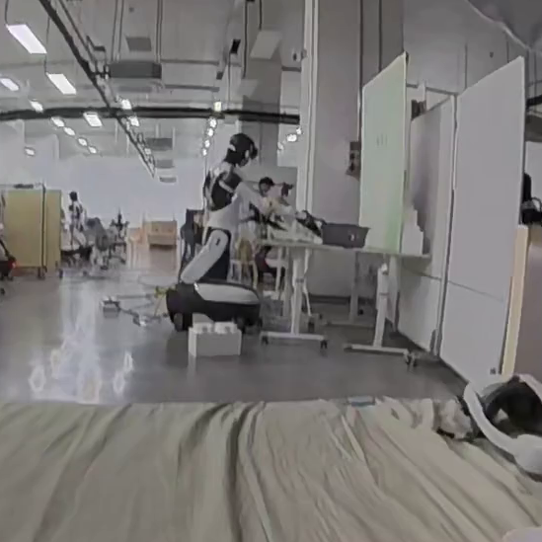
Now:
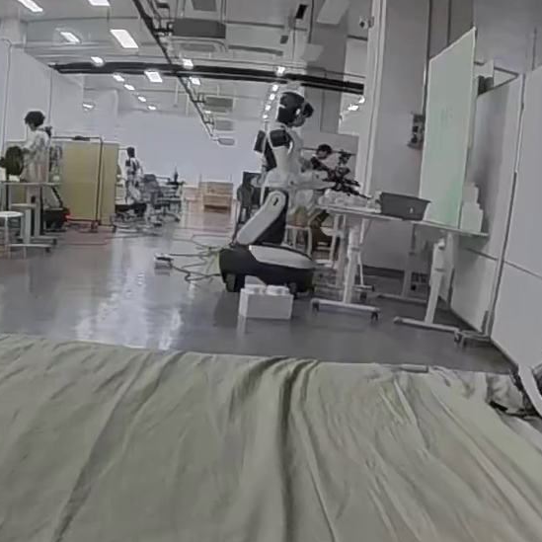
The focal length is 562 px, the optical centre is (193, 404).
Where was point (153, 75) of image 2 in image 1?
[92, 118]
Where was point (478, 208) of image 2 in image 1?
[418, 230]
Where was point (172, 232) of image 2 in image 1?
[118, 274]
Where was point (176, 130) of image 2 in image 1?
[117, 171]
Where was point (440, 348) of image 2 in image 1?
[390, 372]
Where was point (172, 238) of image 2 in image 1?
[118, 280]
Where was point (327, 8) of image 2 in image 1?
[260, 42]
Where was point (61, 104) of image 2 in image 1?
[2, 152]
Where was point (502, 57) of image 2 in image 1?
[434, 78]
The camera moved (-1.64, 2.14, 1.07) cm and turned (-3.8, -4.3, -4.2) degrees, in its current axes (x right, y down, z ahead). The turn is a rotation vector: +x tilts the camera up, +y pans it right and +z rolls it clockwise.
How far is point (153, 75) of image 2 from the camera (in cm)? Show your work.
Same point in image 1: (92, 118)
Lens distortion: too large to triangulate
Depth ≈ 635.8 cm
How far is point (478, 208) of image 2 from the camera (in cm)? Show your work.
Same point in image 1: (418, 230)
Lens distortion: too large to triangulate
Depth ≈ 327.8 cm
